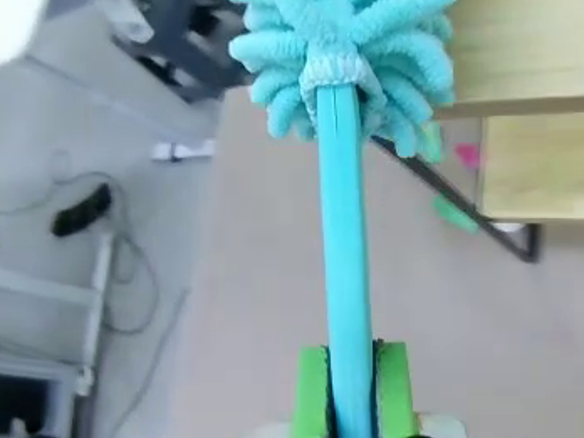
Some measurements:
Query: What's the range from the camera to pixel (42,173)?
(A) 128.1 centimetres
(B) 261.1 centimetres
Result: B
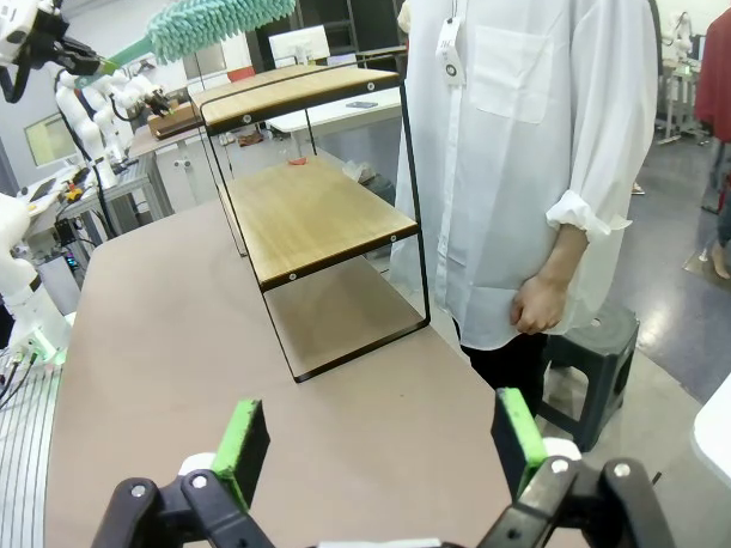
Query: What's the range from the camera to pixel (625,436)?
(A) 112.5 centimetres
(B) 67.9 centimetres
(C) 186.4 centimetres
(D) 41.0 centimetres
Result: A
